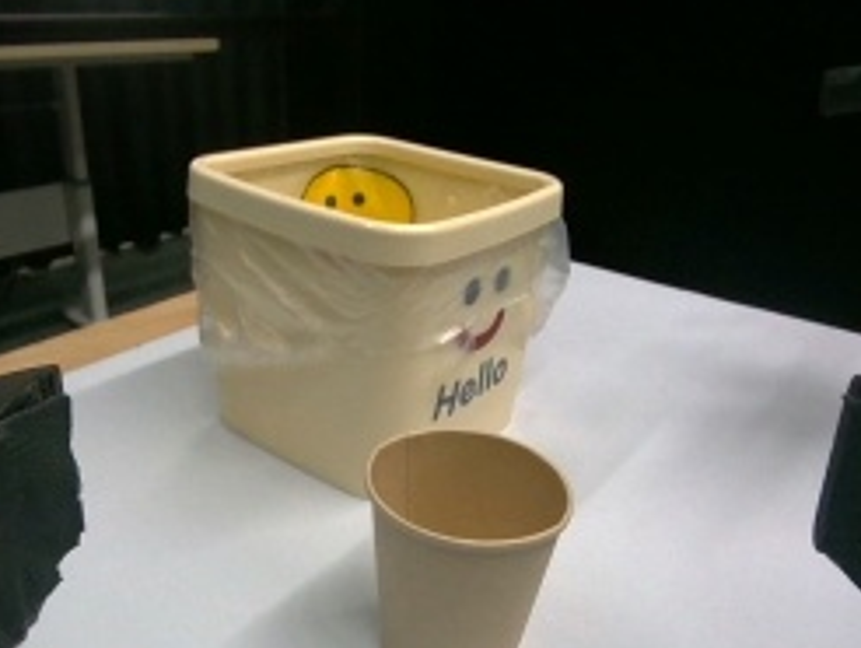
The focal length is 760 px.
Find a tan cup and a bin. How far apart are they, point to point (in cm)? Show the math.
Tan cup: at (470, 495), depth: about 31.5 cm
Bin: at (383, 253), depth: about 32.6 cm
Difference in the image plane: about 10.8 cm
Depth difference = 32.6 - 31.5 = 1.1 cm
Total distance = sqrt(difference in the image plane^2 + depth difference^2) = sqrt(10.8^2 + 1.1^2) = 10.9 cm
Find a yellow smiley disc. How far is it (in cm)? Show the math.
Position in the image: (362, 190)
Edges: (314, 179), (412, 204)
Apparent span = sqrt((412 - 314)^2 + (204 - 179)^2) = 101 px
Actual span: about 6.5 cm
Depth = focal length * actual span / apparent span = 760 * 6.5 / 101 = 48.9 cm
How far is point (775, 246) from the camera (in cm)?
101.4
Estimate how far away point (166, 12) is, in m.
2.243
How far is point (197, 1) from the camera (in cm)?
233.0
